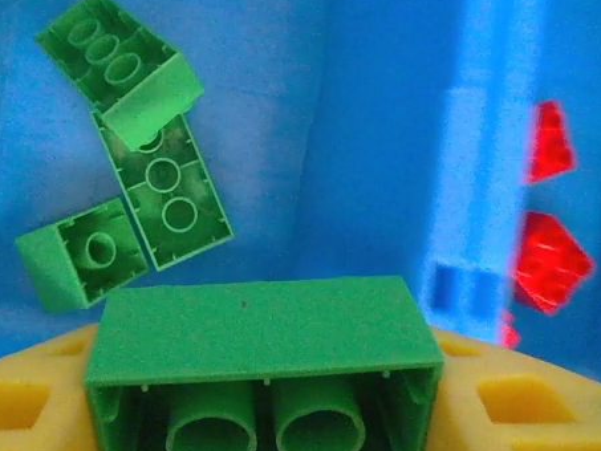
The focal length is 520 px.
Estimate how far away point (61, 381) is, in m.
0.07
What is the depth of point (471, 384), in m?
0.07
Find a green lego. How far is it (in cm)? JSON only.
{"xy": [316, 391], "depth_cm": 7.4}
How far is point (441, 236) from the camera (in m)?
0.12
